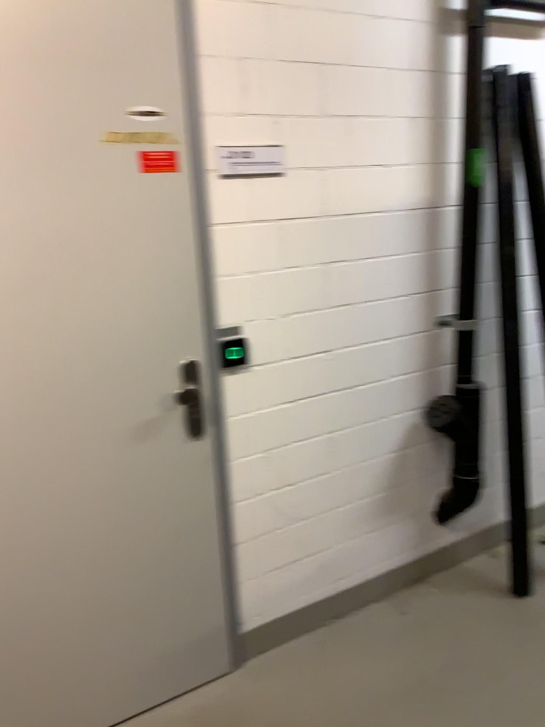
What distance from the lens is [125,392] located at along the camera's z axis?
169 cm

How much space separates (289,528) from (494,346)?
3.24 ft

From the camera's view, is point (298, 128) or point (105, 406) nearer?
point (105, 406)

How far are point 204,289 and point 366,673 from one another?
1.38 meters

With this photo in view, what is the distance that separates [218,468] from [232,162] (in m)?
0.92

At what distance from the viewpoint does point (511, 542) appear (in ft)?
7.58

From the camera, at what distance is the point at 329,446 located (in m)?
2.11

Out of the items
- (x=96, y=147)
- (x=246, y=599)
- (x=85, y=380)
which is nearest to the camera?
(x=96, y=147)

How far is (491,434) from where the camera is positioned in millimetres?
2328

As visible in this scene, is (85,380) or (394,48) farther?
(394,48)

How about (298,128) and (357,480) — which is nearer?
(298,128)

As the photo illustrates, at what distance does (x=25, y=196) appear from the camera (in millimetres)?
1472

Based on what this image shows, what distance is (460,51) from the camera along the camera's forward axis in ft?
6.66

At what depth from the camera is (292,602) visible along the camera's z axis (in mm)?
2170

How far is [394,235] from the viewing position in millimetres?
2070

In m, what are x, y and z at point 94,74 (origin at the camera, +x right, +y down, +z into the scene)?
(-0.44, -0.69, 1.50)

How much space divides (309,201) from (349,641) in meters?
1.54

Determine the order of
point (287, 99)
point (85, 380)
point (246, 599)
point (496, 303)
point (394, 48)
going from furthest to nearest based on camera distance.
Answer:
1. point (496, 303)
2. point (246, 599)
3. point (394, 48)
4. point (287, 99)
5. point (85, 380)

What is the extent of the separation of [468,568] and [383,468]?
0.68 metres

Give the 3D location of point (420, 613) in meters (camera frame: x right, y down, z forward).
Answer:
(0.56, 0.98, 2.30)

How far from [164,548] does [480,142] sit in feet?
5.62

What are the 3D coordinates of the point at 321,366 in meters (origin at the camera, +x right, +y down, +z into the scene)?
(0.17, 0.04, 2.03)

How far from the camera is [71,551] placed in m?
1.70
